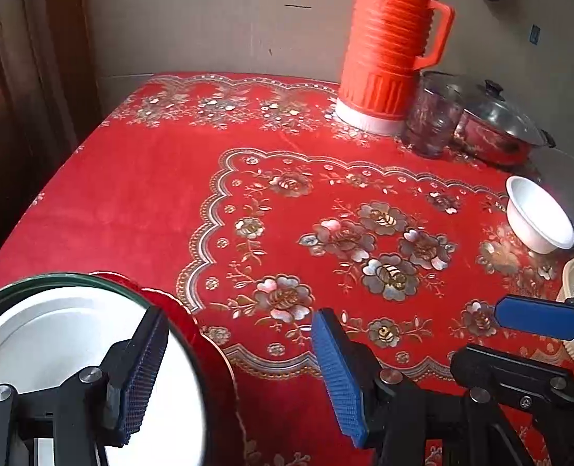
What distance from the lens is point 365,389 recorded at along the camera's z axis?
2.95 inches

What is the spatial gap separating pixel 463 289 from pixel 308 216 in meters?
0.178

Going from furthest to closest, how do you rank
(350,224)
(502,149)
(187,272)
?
1. (502,149)
2. (350,224)
3. (187,272)

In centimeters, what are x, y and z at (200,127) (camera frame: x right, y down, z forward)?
(-12.1, -15.3, 43.2)

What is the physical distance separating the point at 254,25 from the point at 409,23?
32.8 centimetres

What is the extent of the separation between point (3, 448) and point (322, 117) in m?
0.527

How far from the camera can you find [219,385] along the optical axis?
0.153m

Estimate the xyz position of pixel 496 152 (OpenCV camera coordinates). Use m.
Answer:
(0.361, -0.135, 0.450)

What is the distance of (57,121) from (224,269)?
595 mm

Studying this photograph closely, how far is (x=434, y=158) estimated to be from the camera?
1.497 feet

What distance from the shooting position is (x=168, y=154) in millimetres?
378

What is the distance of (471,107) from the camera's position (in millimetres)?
540

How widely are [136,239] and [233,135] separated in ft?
0.693

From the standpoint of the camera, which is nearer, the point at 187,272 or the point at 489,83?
the point at 187,272

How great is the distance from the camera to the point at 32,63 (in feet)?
1.374

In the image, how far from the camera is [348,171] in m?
0.394

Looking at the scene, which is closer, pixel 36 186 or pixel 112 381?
pixel 112 381

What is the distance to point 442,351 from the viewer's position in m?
0.238

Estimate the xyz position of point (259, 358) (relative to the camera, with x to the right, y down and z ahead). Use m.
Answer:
(-0.018, 0.090, 0.218)

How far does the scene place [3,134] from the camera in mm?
392

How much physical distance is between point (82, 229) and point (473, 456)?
340 mm

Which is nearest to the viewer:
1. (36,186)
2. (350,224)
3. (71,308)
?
(71,308)

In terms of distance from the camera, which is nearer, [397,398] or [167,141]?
[397,398]
